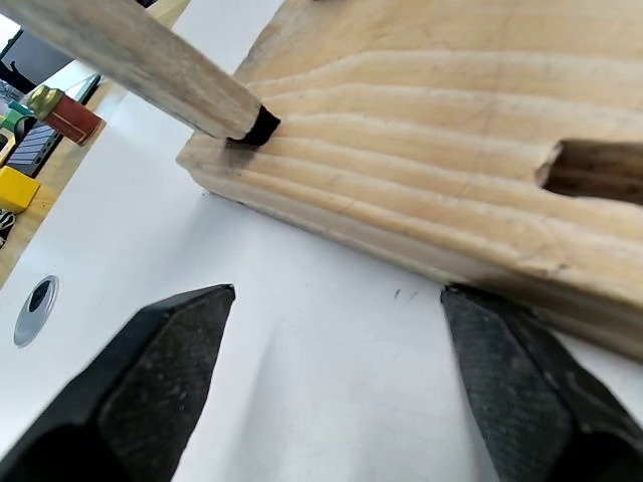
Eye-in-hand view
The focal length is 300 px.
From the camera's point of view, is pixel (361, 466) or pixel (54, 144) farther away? pixel (54, 144)
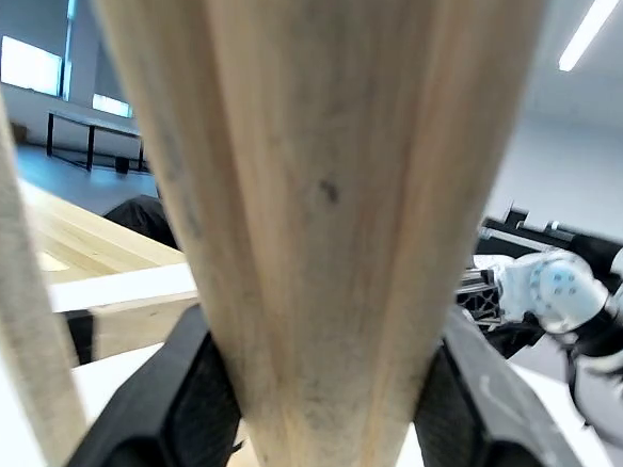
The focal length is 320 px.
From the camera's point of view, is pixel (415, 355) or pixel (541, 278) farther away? pixel (541, 278)
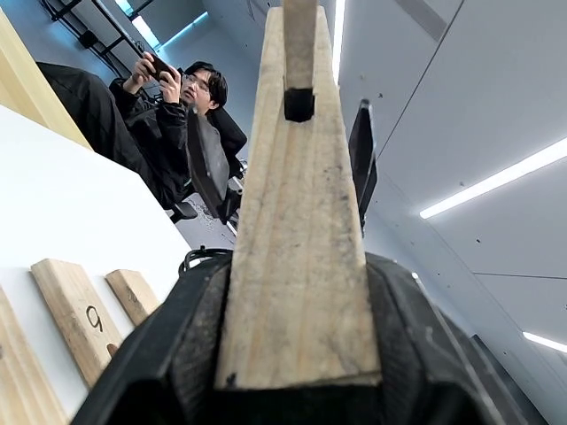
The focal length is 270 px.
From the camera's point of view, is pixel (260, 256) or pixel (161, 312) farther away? pixel (260, 256)
